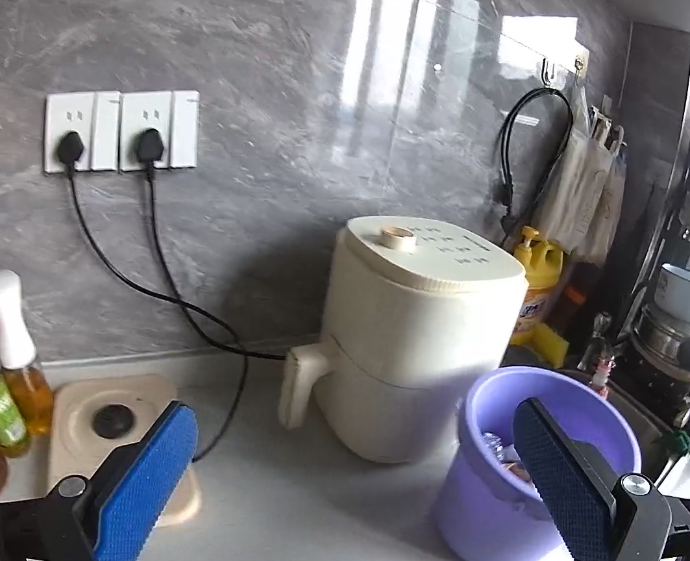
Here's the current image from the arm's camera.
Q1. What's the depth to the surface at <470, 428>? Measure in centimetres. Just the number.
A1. 30.9

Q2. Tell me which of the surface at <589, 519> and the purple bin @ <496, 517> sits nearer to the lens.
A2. surface at <589, 519>

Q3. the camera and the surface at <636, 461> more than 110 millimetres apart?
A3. yes

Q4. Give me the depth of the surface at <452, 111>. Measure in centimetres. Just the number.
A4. 53.3

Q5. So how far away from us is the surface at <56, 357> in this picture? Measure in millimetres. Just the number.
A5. 426

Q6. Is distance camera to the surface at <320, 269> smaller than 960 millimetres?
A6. yes

